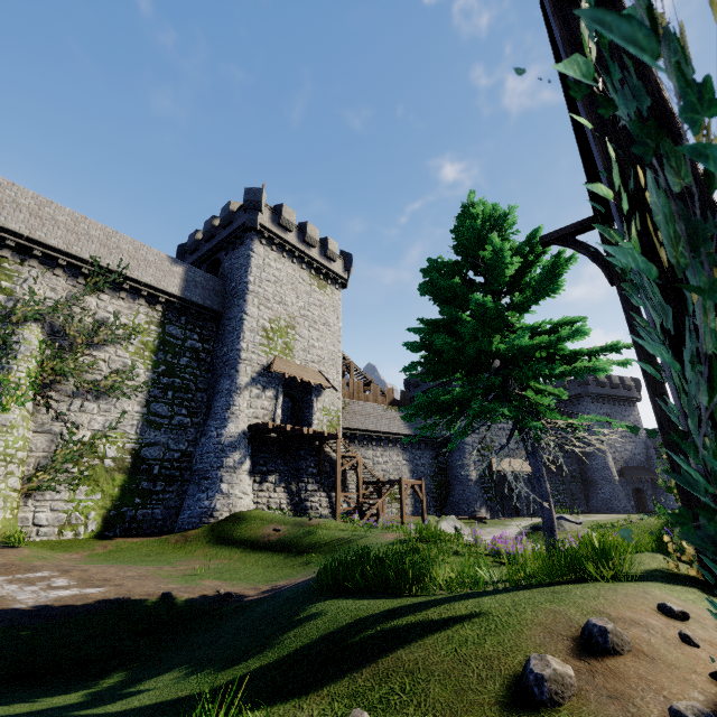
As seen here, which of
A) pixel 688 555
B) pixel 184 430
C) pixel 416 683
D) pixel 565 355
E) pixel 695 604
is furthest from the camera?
pixel 184 430

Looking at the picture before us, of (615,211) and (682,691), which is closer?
(615,211)

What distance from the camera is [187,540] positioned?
17.1 m

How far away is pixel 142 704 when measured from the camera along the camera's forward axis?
3500 millimetres

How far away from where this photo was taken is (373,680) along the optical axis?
2.92 metres

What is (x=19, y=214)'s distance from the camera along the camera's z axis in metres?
17.5

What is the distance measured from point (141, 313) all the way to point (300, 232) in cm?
1369

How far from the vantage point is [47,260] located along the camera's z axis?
60.2 ft

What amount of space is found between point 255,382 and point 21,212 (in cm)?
1429

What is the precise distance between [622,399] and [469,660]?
57209 millimetres

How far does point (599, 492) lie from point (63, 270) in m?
54.0

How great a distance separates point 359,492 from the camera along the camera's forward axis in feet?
83.4

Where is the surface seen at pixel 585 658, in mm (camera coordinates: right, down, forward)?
(1702, 2248, 2689)

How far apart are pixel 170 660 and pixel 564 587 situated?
5.53 m

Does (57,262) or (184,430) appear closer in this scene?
(57,262)

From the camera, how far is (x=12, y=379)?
15805 mm

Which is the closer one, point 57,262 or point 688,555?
point 688,555

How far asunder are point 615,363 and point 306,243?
25.1 m

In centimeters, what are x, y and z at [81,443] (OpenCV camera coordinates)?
(-1370, 418, 1772)

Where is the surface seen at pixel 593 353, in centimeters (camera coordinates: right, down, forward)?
(553, -12, 845)

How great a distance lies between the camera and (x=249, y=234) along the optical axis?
2594 cm

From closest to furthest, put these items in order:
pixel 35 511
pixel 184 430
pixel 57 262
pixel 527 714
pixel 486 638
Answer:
pixel 527 714 → pixel 486 638 → pixel 35 511 → pixel 57 262 → pixel 184 430

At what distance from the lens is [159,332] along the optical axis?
22.0 m
